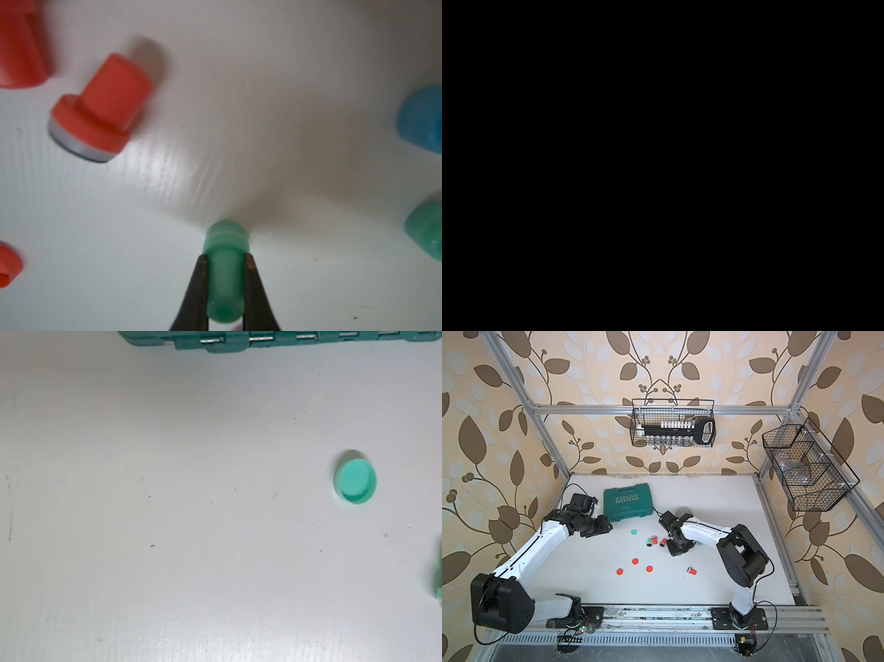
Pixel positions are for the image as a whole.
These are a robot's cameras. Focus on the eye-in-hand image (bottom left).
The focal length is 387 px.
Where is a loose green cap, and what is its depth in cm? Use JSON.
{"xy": [354, 480], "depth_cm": 24.3}
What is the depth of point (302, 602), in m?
0.243
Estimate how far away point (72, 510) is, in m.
0.203
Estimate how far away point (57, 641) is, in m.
0.205
